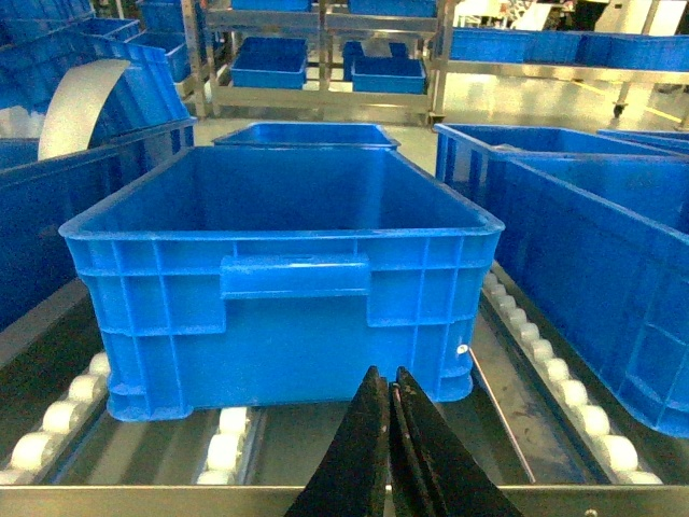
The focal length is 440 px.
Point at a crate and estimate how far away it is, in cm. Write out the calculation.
Location: (281, 312)
Opposite edges: (82, 281), (493, 254)
Apparent span = sqrt((493 - 82)**2 + (281 - 254)**2) = 412 px
Real span ~ 29.3 cm
Distance = focal length * real span / apparent span = 440 * 29.3 / 412 = 31.3 cm
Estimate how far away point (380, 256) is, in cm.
30.8
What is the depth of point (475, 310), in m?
0.35
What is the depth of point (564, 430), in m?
0.40
